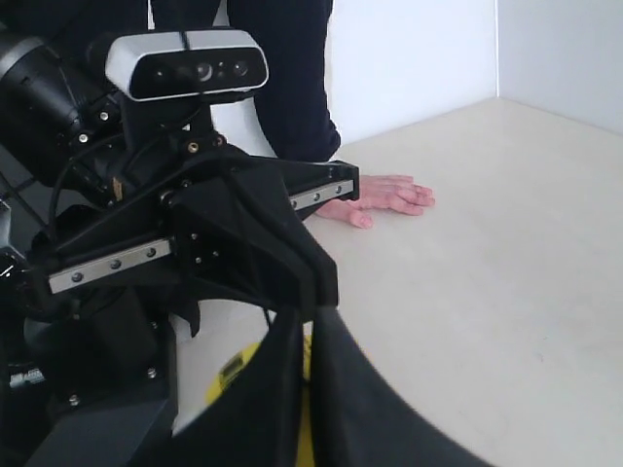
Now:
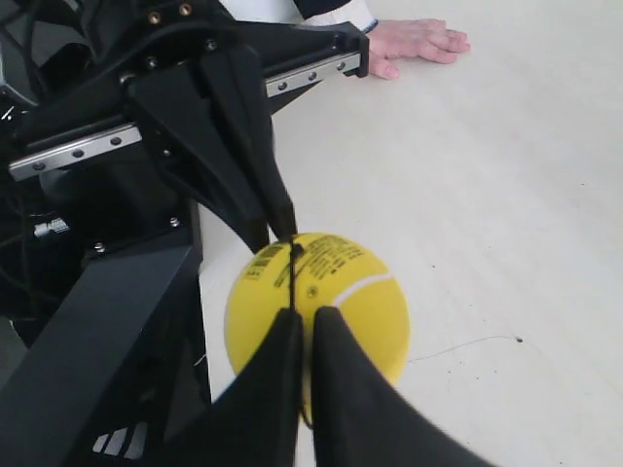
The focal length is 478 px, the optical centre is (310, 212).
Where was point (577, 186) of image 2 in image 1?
[540, 339]
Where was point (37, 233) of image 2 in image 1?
[12, 383]
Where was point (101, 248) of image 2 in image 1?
[76, 401]
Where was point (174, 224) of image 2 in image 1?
[152, 375]
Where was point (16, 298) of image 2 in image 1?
out of view
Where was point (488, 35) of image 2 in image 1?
[450, 190]
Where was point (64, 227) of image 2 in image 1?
[40, 378]
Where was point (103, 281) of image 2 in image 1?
[73, 438]
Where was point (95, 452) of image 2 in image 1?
out of view
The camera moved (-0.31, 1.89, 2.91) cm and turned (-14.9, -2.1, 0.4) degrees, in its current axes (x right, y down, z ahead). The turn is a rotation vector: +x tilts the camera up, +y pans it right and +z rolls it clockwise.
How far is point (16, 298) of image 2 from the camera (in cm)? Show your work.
In image 1: out of view, so can't triangulate
Estimated depth: about 43.5 cm
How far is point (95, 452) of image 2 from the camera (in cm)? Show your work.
In image 1: out of view, so can't triangulate
Estimated depth: about 34.3 cm
